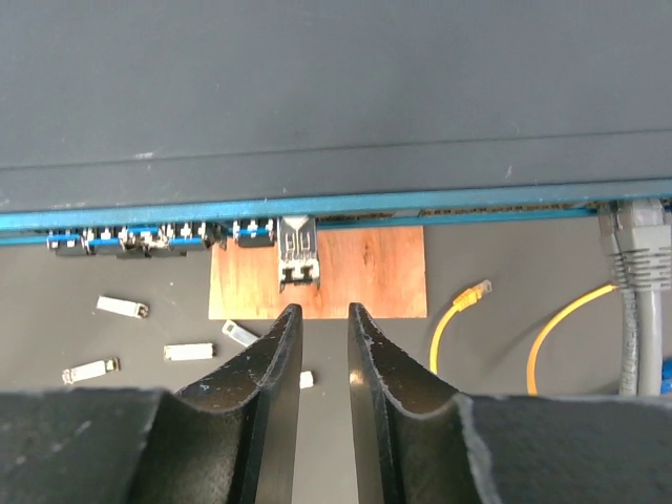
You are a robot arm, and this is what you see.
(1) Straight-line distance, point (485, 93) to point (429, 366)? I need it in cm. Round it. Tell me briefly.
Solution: That's roughly 32 cm.
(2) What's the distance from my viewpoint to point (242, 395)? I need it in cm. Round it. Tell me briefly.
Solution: About 7 cm.
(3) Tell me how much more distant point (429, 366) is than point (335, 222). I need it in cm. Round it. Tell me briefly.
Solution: My estimate is 24 cm.
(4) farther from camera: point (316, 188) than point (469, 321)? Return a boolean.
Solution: false
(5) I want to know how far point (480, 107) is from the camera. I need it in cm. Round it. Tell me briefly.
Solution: Looks like 14 cm.
